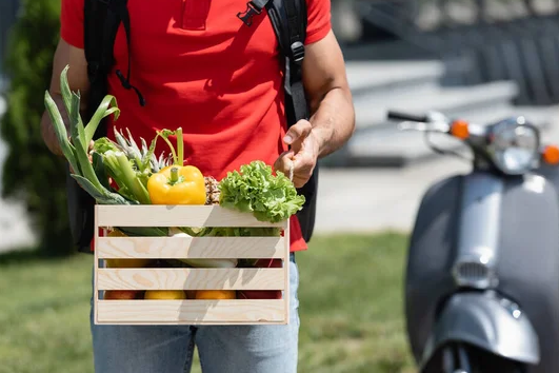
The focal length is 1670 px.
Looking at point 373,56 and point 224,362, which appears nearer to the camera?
point 224,362

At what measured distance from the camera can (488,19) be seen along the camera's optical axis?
2577 centimetres

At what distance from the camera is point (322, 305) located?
890 cm

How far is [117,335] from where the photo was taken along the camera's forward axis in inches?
148

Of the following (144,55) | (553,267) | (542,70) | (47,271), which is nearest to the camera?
(144,55)

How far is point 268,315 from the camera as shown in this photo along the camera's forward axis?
3.46m

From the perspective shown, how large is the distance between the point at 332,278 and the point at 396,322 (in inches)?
50.4

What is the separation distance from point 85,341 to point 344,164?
8262mm

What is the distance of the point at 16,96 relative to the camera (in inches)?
410

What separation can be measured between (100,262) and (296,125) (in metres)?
0.51

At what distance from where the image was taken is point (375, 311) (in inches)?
343

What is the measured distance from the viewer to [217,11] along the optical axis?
3727mm

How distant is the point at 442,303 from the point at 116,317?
286 cm

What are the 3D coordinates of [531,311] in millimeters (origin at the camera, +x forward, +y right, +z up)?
(5891, 886, -439)

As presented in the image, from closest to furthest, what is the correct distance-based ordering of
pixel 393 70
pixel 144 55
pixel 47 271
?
pixel 144 55 < pixel 47 271 < pixel 393 70

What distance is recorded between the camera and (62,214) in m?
10.5

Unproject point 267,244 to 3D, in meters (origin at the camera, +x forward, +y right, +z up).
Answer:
(3.42, -0.02, -0.12)

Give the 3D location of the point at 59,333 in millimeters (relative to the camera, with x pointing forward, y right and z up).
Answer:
(7827, -1028, -686)

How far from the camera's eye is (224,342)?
3.76 meters

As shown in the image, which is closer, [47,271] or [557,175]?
[557,175]

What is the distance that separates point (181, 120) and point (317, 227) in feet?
27.0

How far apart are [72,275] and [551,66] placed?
1584 cm

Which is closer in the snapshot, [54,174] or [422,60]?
[54,174]
